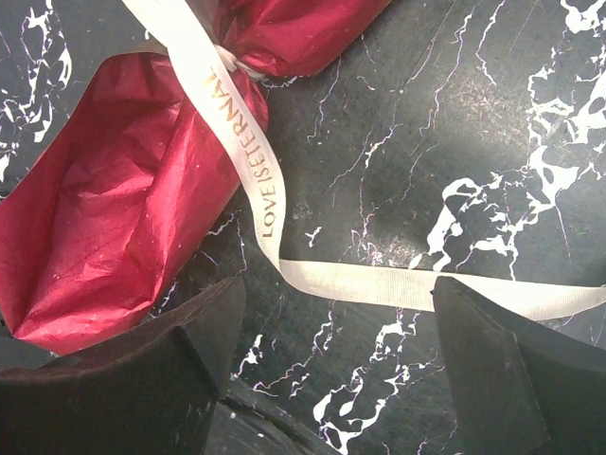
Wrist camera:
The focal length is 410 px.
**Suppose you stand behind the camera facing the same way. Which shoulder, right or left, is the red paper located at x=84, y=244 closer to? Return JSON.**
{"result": "left"}

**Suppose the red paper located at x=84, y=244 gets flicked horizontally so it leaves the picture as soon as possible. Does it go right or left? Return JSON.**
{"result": "left"}

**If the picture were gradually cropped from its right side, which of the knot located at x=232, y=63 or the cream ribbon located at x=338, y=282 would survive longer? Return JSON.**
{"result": "the knot"}

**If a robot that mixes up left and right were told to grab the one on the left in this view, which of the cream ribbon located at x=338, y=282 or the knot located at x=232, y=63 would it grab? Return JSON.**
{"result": "the cream ribbon"}

